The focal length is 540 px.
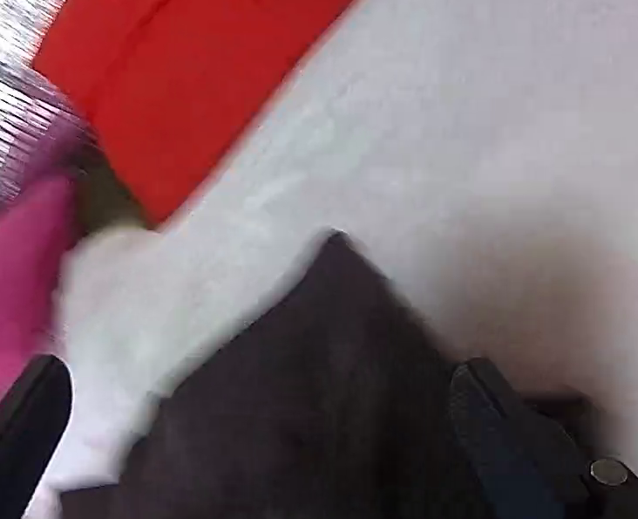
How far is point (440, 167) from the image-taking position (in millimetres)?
311

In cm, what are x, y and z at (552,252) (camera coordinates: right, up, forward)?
(10.7, 0.1, 22.9)

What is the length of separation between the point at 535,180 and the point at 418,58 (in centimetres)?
16.9

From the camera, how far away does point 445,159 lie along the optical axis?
12.17 inches

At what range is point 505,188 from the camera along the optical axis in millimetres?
264

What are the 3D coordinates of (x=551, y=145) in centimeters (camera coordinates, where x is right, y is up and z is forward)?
(11.9, 5.5, 25.0)

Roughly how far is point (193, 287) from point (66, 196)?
0.401 meters

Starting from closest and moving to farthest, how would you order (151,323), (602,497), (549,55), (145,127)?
(602,497), (549,55), (151,323), (145,127)

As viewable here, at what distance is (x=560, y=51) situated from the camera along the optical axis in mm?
264

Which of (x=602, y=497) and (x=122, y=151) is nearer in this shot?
(x=602, y=497)

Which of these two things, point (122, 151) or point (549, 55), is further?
point (122, 151)

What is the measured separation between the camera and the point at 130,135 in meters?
0.662

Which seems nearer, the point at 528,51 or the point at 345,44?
the point at 528,51

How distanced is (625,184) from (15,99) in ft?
2.925

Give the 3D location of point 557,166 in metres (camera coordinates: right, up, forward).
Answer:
(0.118, 0.043, 0.243)

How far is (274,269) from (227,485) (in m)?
0.166

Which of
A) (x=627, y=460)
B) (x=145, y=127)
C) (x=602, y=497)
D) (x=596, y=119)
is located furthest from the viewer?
(x=145, y=127)

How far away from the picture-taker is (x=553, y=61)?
26.7 centimetres

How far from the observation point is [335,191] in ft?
1.257

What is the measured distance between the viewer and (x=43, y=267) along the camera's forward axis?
65.7 cm

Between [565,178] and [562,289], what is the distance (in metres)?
0.055

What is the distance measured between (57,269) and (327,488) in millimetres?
572

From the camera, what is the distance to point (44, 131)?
82.5cm
